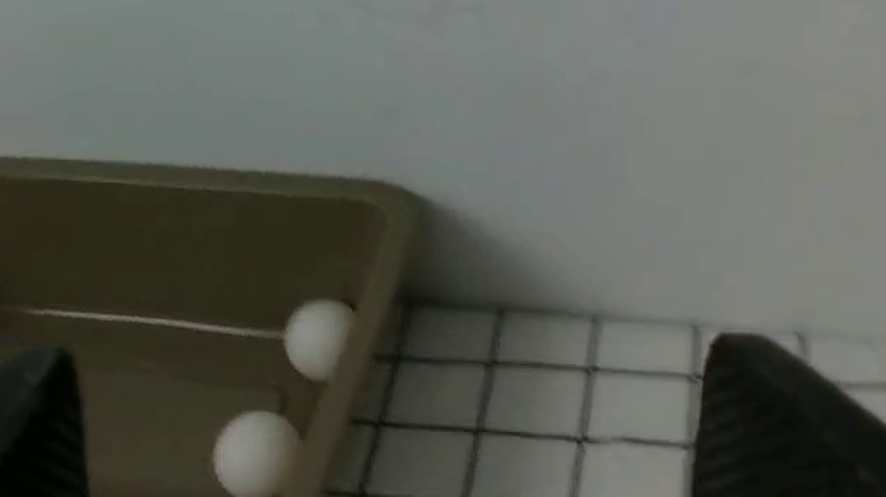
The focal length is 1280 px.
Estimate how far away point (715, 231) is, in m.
0.58
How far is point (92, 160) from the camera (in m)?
0.66
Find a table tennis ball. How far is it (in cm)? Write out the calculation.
Position in the image: (255, 443)
Opposite edges: (233, 496), (274, 414)
Span in pixels = sqrt((274 - 233)^2 + (496 - 414)^2) = 92 px
True span ≈ 4.0 cm
Distance from the camera = focal length * true span / span in pixels = 1280 * 4.0 / 92 = 55.7 cm
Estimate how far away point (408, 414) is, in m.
0.63
